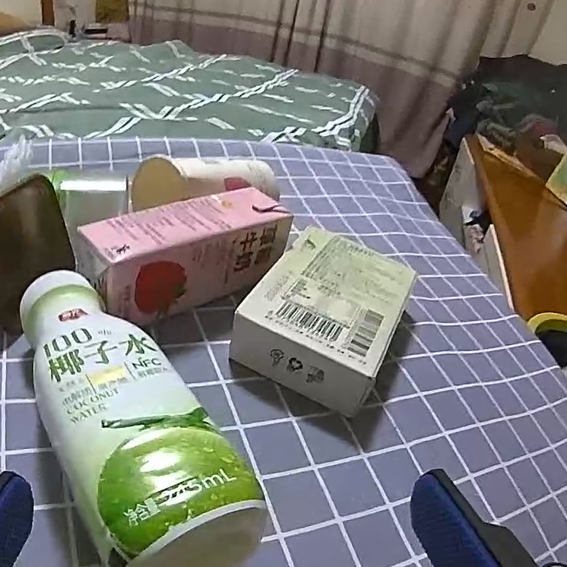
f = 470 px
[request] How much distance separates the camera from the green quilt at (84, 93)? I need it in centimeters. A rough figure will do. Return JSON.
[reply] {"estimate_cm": 117}
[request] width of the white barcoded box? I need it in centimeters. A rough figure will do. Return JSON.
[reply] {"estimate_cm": 7}
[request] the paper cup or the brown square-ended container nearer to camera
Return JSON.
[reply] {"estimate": "brown square-ended container"}
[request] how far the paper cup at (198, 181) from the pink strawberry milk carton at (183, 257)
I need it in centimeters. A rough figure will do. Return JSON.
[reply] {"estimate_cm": 6}
